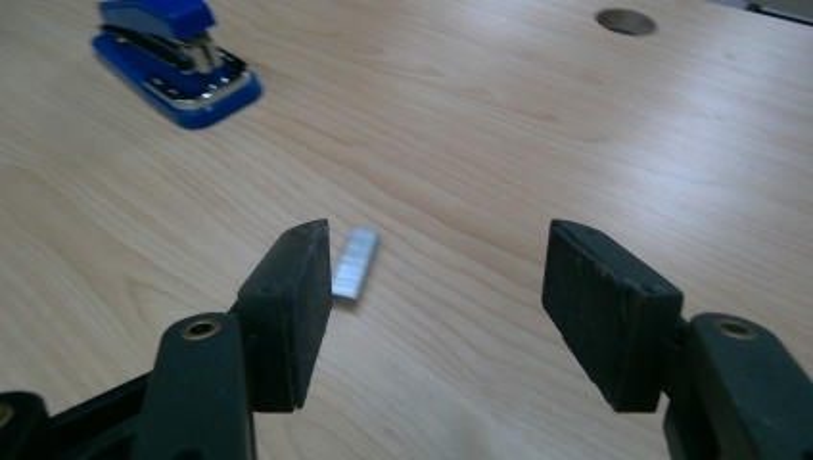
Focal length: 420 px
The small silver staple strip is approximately 14 millimetres in width.
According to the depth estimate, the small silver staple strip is 181 millimetres from the camera.
